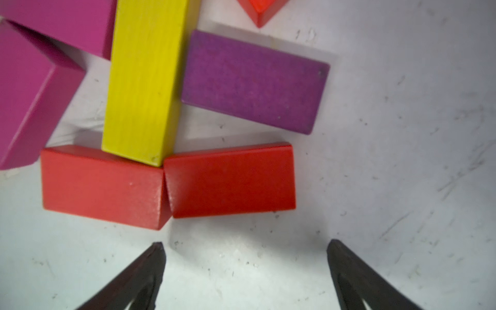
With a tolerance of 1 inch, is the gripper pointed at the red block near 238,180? No.
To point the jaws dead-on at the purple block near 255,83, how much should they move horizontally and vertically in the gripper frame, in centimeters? To line the gripper up with the purple block near 255,83 in its own frame, it should move 0.4 centimeters right and 7.9 centimeters up.
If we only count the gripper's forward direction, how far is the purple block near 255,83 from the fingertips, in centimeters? Still 1.8 centimeters.
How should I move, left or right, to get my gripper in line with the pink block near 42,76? The answer is left.
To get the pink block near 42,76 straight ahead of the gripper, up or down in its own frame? For pointing at the pink block near 42,76, the required vertical shift in the gripper's frame is up.
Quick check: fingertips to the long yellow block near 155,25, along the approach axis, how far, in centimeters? Around 2.6 centimeters forward.
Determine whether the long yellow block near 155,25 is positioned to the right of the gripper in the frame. No.
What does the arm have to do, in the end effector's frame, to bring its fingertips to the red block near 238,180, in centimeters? Measured from the fingertips in the tool frame, the red block near 238,180 lies 0.4 centimeters left, 3.9 centimeters up and 0.7 centimeters forward.
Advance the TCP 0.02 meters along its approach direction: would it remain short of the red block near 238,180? No.
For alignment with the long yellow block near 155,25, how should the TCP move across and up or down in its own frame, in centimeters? Move the gripper 3.9 centimeters left and 10.0 centimeters up.
